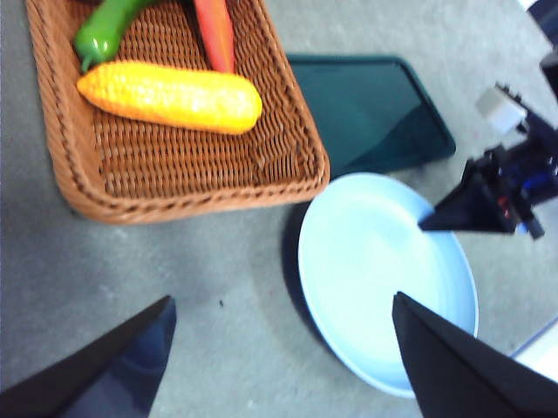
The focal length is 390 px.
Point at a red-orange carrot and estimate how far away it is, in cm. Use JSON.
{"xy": [215, 30], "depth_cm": 36.8}
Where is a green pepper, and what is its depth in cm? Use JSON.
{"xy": [109, 30], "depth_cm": 31.8}
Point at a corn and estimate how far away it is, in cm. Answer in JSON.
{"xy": [170, 97], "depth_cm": 29.9}
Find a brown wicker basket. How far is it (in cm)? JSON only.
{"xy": [175, 183], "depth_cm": 31.7}
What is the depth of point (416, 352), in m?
0.103
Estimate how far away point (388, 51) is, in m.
0.570
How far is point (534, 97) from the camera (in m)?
0.724
